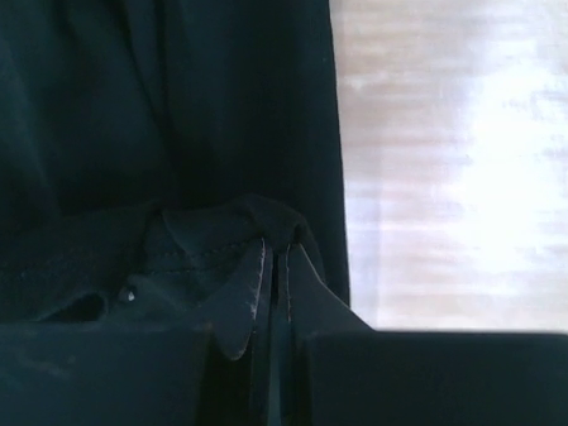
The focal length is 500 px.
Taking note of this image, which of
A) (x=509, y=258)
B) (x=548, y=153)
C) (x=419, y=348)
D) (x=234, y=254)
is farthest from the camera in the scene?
(x=509, y=258)

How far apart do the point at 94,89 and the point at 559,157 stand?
0.178m

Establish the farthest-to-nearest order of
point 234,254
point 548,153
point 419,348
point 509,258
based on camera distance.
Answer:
point 509,258 > point 548,153 > point 234,254 > point 419,348

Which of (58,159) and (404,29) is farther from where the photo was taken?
(58,159)

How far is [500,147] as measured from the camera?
0.595 ft

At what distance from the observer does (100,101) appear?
191 mm

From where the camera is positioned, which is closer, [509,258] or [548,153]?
[548,153]

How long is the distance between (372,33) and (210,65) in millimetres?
59

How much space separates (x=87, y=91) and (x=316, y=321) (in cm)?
15.0

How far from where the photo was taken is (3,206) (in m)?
0.216

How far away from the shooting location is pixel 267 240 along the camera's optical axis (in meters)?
0.137

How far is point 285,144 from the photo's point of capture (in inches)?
7.31

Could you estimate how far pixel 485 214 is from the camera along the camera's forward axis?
0.193 metres

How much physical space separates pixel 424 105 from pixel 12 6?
0.157m

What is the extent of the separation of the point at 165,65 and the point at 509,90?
12.5cm

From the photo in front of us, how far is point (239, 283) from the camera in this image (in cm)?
10.2

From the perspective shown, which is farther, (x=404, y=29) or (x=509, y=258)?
(x=509, y=258)

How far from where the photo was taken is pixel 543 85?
0.557 ft

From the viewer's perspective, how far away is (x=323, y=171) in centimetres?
18.9

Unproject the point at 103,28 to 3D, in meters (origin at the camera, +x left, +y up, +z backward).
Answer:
(0.068, 0.069, -0.181)

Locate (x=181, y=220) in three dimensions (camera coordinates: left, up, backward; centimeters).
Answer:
(3.4, -0.2, -16.3)

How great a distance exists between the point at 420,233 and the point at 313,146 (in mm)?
57

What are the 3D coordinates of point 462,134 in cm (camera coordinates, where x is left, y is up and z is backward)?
(-6.6, 2.9, -18.1)
